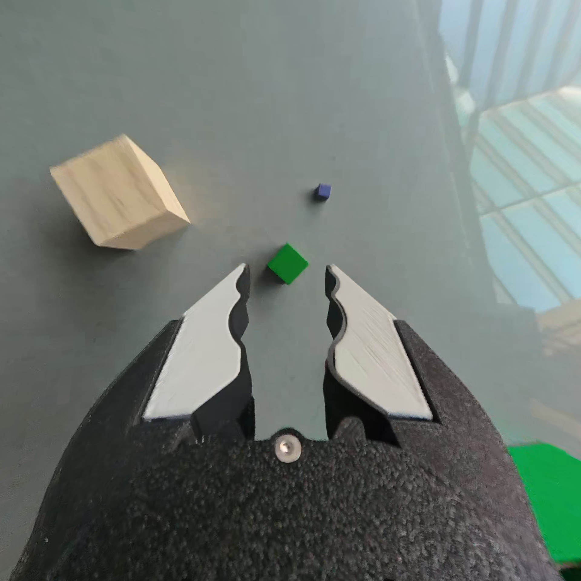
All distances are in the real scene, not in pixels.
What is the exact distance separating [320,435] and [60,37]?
15.46 inches

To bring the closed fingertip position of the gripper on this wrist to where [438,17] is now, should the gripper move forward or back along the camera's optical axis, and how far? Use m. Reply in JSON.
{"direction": "forward", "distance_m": 0.058}

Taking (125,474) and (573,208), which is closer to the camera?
(125,474)

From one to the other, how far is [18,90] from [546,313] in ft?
1.654

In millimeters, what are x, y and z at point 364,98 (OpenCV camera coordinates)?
(64, -166, 211)

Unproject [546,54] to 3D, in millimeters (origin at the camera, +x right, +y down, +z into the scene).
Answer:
(235, -217, 223)

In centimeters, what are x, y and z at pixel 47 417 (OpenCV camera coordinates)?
(-20.8, 10.9, 20.9)

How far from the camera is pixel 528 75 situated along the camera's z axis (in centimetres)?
22.3

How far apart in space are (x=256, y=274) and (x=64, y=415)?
0.205 m

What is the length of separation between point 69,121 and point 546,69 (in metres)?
0.416

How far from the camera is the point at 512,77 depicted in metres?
0.222

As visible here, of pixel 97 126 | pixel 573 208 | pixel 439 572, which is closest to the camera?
pixel 439 572

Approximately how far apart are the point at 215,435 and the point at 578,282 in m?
0.370

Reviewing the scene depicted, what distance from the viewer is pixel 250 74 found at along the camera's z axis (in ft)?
0.656

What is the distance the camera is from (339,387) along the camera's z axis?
0.231ft

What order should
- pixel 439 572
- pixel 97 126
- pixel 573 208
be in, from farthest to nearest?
pixel 573 208
pixel 97 126
pixel 439 572

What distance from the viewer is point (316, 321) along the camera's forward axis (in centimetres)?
22.7

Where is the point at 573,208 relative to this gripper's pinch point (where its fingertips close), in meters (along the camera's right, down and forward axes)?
(0.280, -0.067, 0.089)

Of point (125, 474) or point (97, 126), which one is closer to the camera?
point (125, 474)

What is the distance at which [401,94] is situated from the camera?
21.4 cm

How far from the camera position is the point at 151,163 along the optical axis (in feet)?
0.583

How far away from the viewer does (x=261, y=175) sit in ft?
0.685

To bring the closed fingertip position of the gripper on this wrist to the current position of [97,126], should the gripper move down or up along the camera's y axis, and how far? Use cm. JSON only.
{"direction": "up", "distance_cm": 11.5}

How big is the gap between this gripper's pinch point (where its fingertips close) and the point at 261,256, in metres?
0.070

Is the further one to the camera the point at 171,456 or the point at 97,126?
the point at 97,126

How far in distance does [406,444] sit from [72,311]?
0.839 feet

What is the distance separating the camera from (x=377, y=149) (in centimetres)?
21.7
